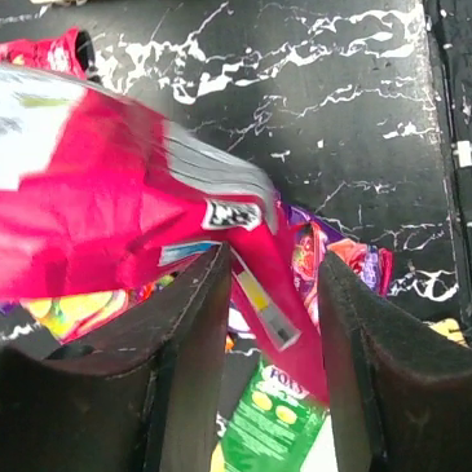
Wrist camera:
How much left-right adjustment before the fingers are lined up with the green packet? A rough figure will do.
4mm left

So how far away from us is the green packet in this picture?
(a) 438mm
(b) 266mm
a

